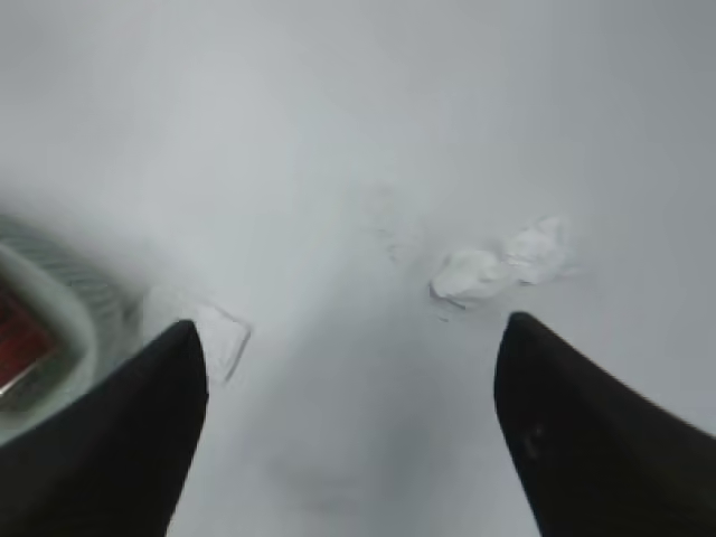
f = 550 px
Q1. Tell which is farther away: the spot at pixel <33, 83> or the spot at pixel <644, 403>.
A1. The spot at pixel <33, 83>, it's more distant.

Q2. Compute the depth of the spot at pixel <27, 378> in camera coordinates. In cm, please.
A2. The depth is 32.0 centimeters.

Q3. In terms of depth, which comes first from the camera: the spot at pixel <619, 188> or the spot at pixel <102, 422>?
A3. The closer one is the spot at pixel <102, 422>.

